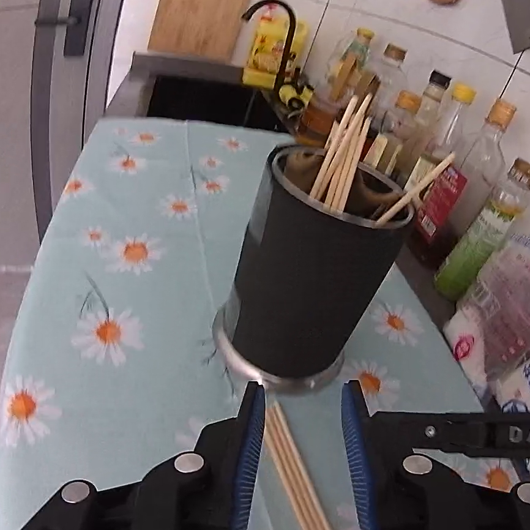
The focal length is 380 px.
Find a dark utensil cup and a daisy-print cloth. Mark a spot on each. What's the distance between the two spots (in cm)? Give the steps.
Dark utensil cup: pixel (311, 268), depth ≈ 22.8 cm
Daisy-print cloth: pixel (114, 379), depth ≈ 25.9 cm
Gap across the image ≈ 17.0 cm
Depth gap = 25.9 - 22.8 = 3.1 cm
Distance = √(gap across the image² + depth gap²) = √(17.0² + 3.1²) = 17.3 cm
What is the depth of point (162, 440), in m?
0.24
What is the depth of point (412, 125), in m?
0.49
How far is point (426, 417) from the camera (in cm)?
17.3
